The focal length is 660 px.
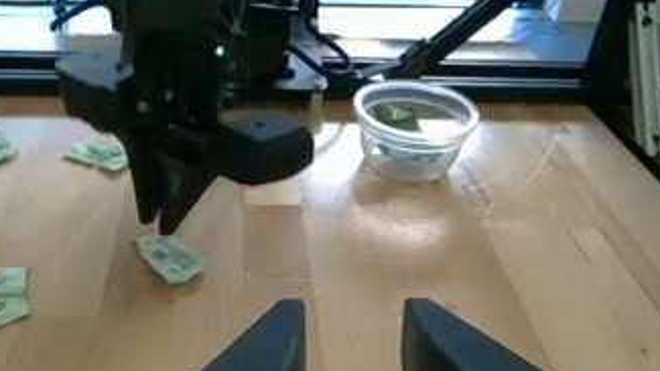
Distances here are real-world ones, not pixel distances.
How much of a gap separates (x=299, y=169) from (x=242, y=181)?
44 millimetres

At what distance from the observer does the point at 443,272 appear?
481mm

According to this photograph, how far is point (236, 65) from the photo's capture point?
652 millimetres

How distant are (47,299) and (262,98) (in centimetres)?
32.6

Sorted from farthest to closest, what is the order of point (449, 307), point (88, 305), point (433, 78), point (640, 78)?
point (433, 78), point (640, 78), point (449, 307), point (88, 305)

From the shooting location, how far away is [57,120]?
613 millimetres

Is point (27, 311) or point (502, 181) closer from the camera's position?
point (27, 311)

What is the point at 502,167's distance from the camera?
0.615 m

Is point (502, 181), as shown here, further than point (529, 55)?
No

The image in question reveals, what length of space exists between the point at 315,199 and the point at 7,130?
0.972 ft

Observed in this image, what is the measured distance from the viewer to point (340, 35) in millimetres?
783

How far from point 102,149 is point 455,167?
0.318 meters

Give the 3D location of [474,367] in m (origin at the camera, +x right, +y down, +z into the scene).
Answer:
(0.017, 0.022, 0.079)

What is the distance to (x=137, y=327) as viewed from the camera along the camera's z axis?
405mm

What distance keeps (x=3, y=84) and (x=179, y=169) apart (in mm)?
327

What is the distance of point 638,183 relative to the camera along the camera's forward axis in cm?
61.2

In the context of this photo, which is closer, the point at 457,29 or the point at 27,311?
the point at 27,311

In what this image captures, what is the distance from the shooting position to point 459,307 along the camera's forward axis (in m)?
0.451

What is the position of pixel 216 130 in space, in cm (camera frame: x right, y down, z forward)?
(-7.0, -3.3, 39.7)

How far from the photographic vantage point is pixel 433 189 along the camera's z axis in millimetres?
572

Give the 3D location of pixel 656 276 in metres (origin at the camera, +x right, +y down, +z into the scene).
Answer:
(0.238, 0.068, 0.500)

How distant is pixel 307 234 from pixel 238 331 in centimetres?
11.5

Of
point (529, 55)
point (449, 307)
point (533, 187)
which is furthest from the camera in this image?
point (529, 55)
